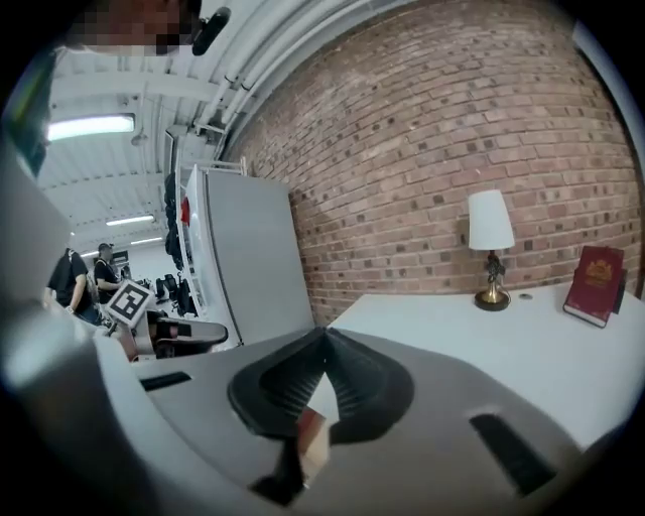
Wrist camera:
Compute the depth of the surface at 286,241 in camera coordinates.
A) 55 centimetres
B) 90 centimetres
=> B
Which of the surface at 337,250 and the surface at 455,202 is at the greater distance from the camera?
A) the surface at 455,202
B) the surface at 337,250
=> B
How much distance separates the camera from the surface at 368,222?
A) 34 centimetres
B) 73 centimetres
=> B
More than 100 centimetres between the camera and the surface at 344,219?
A) Yes
B) No
=> B
